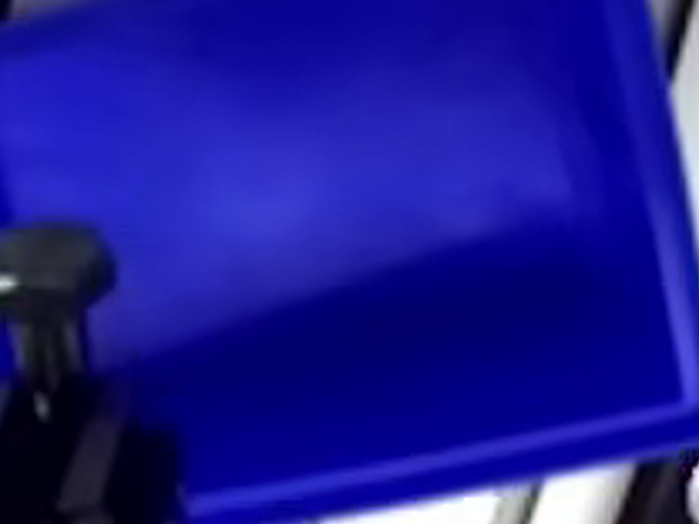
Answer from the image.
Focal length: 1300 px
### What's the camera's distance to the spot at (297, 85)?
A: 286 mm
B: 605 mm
A

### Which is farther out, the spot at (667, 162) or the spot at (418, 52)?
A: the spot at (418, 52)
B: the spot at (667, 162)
A

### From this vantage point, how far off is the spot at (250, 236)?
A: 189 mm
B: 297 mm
B

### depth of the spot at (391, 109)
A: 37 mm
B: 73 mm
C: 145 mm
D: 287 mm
D

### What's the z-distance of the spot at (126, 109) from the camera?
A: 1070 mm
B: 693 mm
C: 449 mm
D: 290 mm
D

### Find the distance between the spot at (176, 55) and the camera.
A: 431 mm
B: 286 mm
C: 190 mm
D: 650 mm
B

